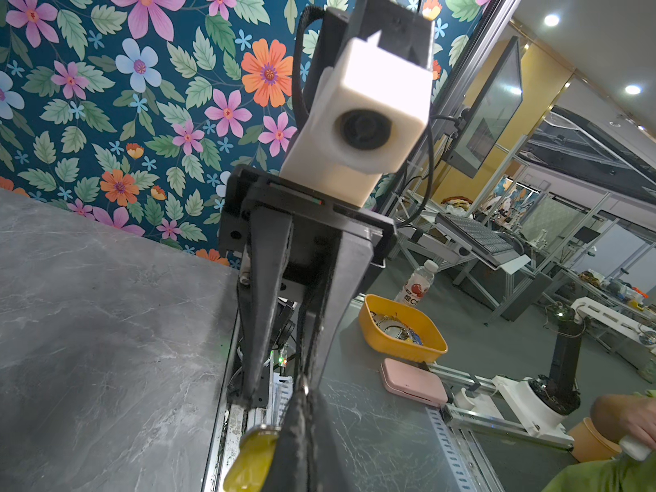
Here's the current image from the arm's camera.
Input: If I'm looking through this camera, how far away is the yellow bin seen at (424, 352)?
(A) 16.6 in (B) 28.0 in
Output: B
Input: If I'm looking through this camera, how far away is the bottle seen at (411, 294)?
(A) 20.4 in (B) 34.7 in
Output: B
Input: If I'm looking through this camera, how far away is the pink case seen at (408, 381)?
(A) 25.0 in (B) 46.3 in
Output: A
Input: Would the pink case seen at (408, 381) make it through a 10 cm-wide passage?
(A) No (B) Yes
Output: B
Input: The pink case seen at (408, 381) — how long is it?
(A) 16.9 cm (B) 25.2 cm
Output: A
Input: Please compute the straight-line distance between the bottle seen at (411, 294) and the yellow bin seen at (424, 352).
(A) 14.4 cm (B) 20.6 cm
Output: B
